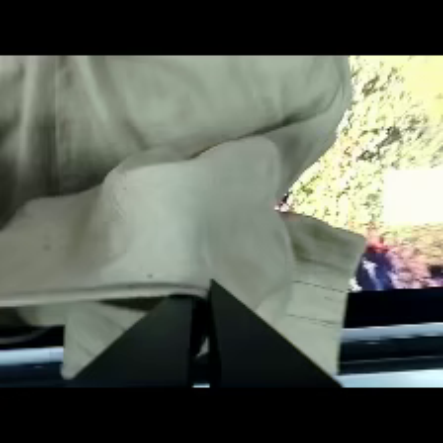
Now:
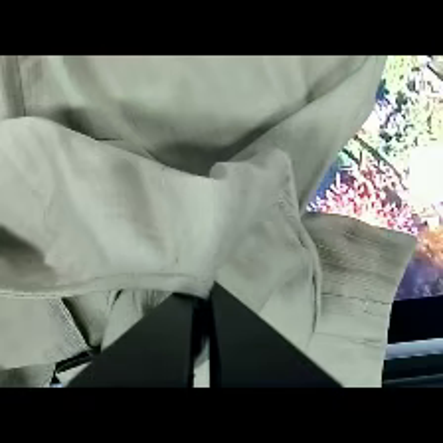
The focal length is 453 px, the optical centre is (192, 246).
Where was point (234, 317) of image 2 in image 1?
on the gripper
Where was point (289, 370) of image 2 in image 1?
on the gripper
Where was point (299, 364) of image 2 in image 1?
on the gripper
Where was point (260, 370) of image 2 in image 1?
on the gripper
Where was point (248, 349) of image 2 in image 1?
on the gripper
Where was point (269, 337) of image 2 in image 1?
on the gripper
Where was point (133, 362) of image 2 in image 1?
on the gripper
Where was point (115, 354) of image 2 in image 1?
on the gripper
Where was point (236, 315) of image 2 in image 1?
on the gripper
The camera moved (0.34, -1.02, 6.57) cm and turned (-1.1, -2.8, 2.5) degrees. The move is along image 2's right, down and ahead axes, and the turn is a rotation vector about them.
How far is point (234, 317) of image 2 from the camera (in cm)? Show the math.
Same point in image 1: it moves with the camera, so can't triangulate
Depth ≈ 12.9 cm
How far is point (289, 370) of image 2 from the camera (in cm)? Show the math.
Same point in image 1: it moves with the camera, so can't triangulate
Depth ≈ 9.9 cm
